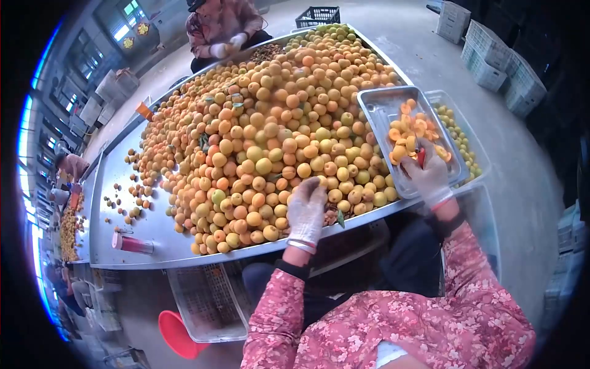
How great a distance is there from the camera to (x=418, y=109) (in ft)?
1.741

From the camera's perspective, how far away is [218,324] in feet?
2.313

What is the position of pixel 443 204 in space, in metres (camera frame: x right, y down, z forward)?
(0.248, 0.048, 0.272)

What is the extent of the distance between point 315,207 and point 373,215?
0.194 meters

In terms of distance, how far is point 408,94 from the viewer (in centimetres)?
53.9

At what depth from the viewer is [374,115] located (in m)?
0.534

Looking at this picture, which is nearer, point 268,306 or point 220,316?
point 268,306

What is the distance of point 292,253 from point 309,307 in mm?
669

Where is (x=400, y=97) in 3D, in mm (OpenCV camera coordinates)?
(322, -276, 547)

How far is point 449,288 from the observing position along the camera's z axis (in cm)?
26.3

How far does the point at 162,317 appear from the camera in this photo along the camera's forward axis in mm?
553

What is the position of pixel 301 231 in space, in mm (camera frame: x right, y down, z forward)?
(-9, 94, 327)

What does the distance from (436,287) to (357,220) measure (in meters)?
0.313

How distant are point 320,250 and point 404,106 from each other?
1.995 feet

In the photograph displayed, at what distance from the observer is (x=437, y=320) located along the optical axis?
0.165m

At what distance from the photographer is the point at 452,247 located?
26.4cm

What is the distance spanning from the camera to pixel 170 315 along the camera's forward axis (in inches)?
22.61

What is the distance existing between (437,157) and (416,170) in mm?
48

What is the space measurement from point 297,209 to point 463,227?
1.068 feet
